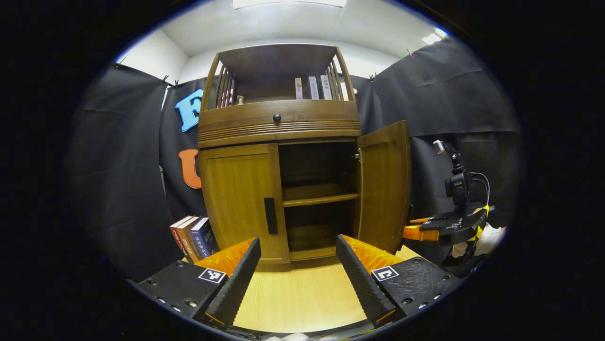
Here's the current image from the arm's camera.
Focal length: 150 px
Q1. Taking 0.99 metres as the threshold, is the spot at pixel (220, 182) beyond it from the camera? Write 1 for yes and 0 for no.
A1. 0

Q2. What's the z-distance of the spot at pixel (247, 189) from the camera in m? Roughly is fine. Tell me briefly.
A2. That's 0.44 metres.

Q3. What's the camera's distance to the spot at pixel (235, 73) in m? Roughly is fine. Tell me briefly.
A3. Approximately 0.60 metres.

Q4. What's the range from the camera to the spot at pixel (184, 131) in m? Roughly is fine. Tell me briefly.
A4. About 0.77 metres from the camera.

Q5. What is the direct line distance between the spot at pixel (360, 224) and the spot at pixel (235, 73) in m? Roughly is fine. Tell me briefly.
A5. About 1.00 metres, straight-line.

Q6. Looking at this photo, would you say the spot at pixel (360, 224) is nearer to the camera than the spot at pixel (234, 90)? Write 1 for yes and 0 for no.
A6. 1

